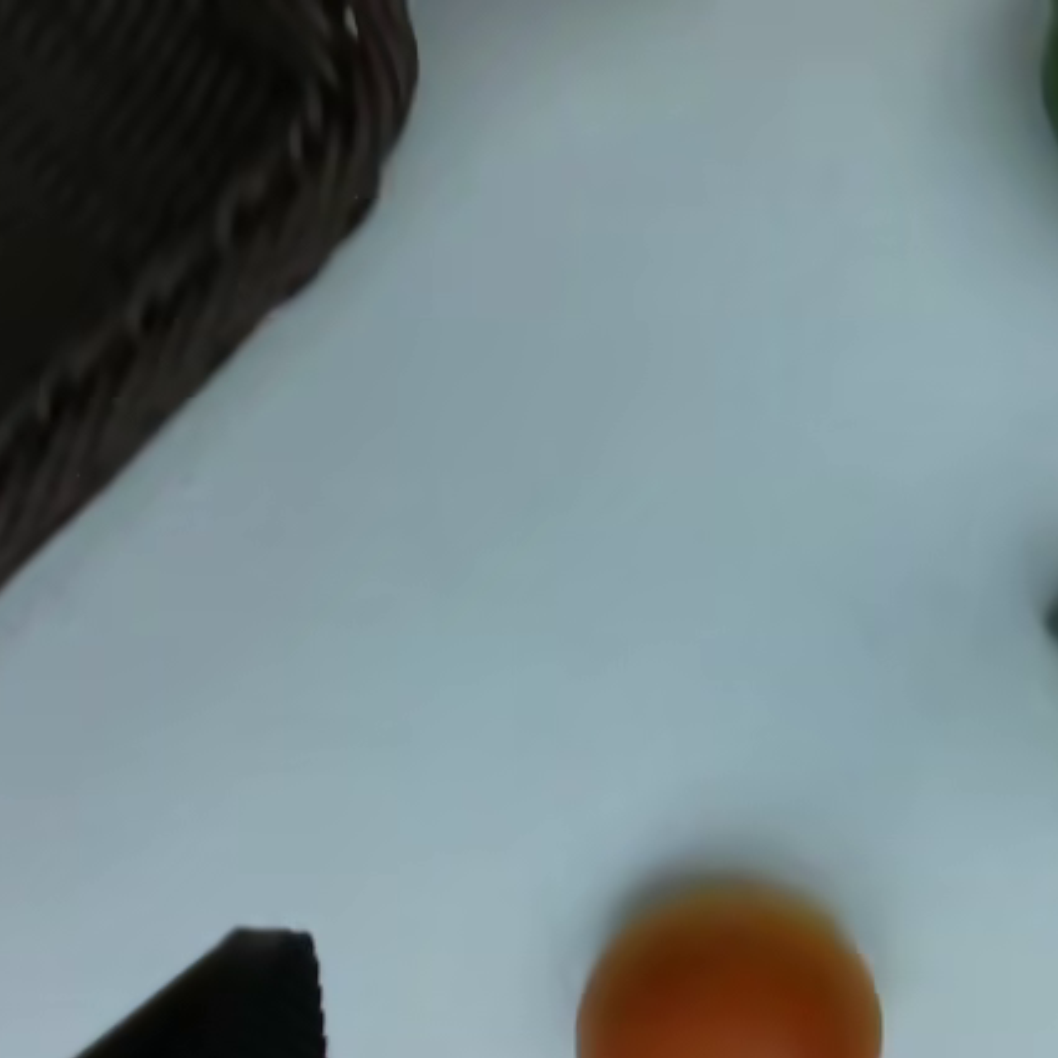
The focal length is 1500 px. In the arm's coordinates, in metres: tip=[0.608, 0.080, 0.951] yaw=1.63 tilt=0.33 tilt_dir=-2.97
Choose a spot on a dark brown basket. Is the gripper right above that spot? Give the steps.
Dark brown basket: at (150, 167)
Going straight down, the gripper lands at: (774, 661)
Error right in the image ≈ -0.130 m
Error up in the image ≈ 0.107 m
Image right, in the arm's axes = (cos(yaw), sin(yaw)) = (cos(1.63), sin(1.63)) = (-0.059, 0.998)
Image up, in the arm's axes = (-sin(yaw), cos(yaw)) = (-0.998, -0.059)
Move = error right · image right + error up · image up = -0.130 · (-0.059, 0.998) + 0.107 · (-0.998, -0.059) = (-0.099, -0.136) m
Target = tip + move = (0.608, 0.080) + (-0.099, -0.136) = (0.509, -0.056) m
Length of the move = √((-0.099)² + (-0.136)²) = 0.168 m
Lined up (within 0.02 m)? 0.168 ≥ 0.02, so no
